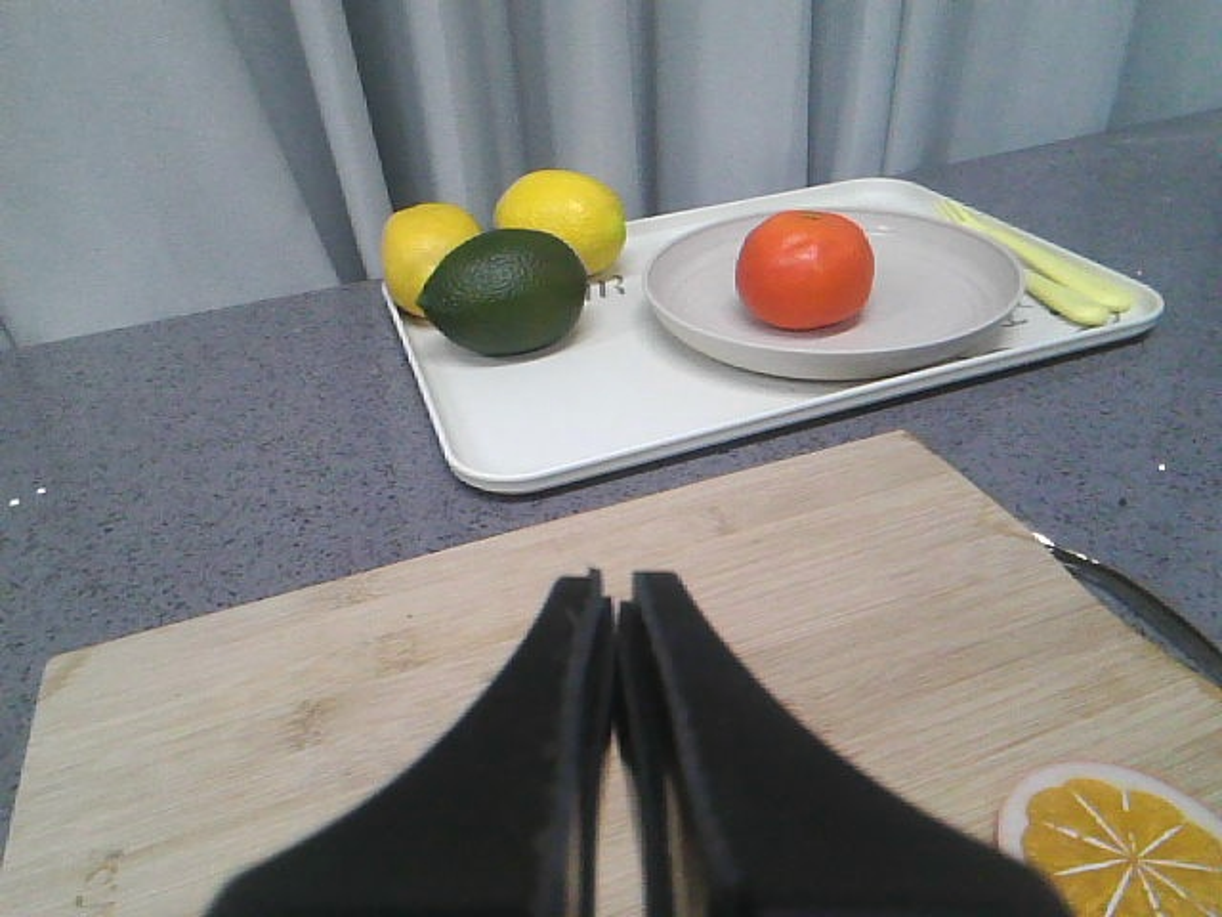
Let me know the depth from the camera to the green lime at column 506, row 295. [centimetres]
46.4 cm
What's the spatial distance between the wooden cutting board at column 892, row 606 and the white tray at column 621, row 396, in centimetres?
19.0 cm
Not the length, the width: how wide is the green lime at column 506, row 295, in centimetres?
8.3 cm
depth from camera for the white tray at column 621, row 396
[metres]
0.460 m
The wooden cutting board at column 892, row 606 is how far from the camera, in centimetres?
30.6 cm
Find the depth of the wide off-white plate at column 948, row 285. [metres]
0.534 m
